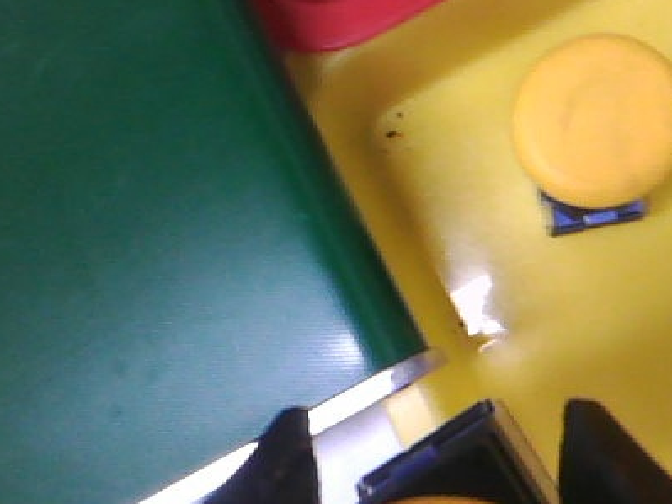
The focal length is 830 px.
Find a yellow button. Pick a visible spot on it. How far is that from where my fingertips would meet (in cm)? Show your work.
Where the fingertips would meet: pixel (457, 471), depth ≈ 11.7 cm
Yellow button: pixel (600, 118), depth ≈ 17.8 cm
Ahead = object depth − fingertip depth = 17.8 − 11.7 = 6.1 cm
Right of the fingertips ≈ 3.2 cm
Down from the fingertips ≈ -5.9 cm
Straight-line distance = √(ahead² + right² + down²) = √(6.1² + 3.2² + (-5.9)²) = 9.1 cm
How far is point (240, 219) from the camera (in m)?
0.193
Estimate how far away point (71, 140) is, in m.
0.199
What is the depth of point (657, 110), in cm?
17.7
